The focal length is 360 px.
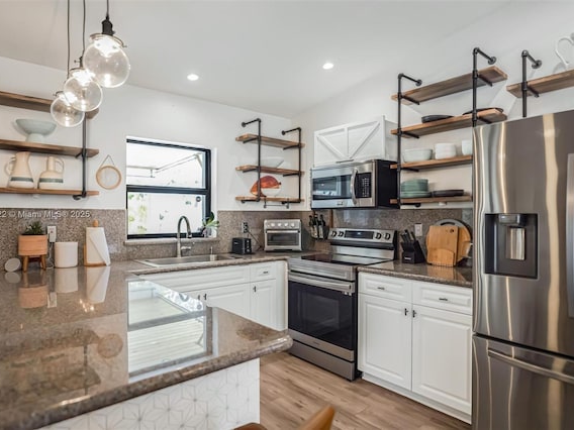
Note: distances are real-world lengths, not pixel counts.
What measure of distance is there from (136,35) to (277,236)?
224 cm

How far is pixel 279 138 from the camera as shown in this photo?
4.32 metres

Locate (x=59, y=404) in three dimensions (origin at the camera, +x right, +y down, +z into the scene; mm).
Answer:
(-458, 381, 724)

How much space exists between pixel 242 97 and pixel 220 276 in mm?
1861

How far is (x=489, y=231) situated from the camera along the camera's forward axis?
6.57 feet

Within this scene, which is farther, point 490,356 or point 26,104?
point 26,104

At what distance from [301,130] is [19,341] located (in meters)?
3.68

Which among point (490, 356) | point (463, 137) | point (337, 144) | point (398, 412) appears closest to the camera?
point (490, 356)

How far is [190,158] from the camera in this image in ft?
12.5

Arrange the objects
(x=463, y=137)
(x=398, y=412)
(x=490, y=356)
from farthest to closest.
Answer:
(x=463, y=137) → (x=398, y=412) → (x=490, y=356)

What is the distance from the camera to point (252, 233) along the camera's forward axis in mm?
4052

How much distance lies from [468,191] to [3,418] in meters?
3.02

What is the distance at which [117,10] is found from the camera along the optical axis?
227 cm

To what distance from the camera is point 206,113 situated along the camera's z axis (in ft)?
12.3

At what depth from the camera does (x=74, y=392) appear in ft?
2.52

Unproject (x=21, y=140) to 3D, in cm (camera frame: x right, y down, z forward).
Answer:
(-195, -55, 265)

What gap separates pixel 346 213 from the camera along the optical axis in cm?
382

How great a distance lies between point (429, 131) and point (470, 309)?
1.55 metres

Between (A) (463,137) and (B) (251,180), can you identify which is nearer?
(A) (463,137)

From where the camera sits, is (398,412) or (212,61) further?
(212,61)

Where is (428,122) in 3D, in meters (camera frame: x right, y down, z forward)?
(1.14, -0.74, 2.93)

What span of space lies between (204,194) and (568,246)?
310 cm

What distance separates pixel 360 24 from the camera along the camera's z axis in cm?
280
